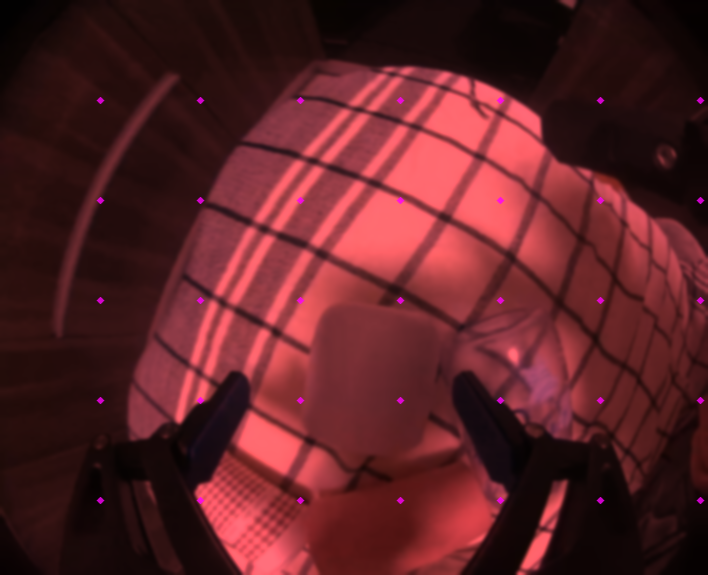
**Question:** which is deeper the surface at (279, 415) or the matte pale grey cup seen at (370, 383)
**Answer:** The surface at (279, 415).

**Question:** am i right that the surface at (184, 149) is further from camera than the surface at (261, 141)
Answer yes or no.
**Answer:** Yes.

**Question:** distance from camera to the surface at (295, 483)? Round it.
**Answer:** 17 cm.

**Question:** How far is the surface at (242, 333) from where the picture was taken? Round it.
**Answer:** 18 cm.

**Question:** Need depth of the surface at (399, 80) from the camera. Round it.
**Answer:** 18 cm.

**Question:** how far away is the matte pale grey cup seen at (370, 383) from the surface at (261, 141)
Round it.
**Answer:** 20 cm.

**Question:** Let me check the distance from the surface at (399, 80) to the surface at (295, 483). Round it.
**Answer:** 35 cm.

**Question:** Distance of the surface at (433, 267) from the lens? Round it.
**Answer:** 17 cm.

